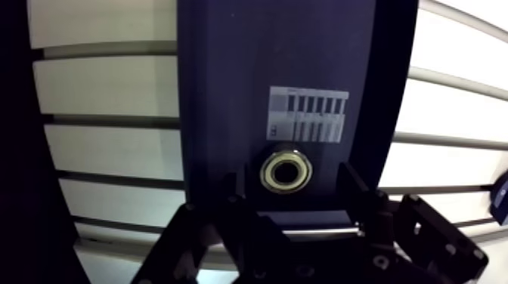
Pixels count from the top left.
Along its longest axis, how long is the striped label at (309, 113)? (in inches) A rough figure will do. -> 2 in
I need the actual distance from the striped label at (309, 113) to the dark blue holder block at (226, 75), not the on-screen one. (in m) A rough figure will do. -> 0.06 m
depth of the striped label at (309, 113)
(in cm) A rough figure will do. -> 18 cm
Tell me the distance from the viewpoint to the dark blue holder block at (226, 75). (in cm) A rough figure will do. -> 17 cm
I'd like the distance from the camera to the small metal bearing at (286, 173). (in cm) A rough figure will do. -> 19 cm
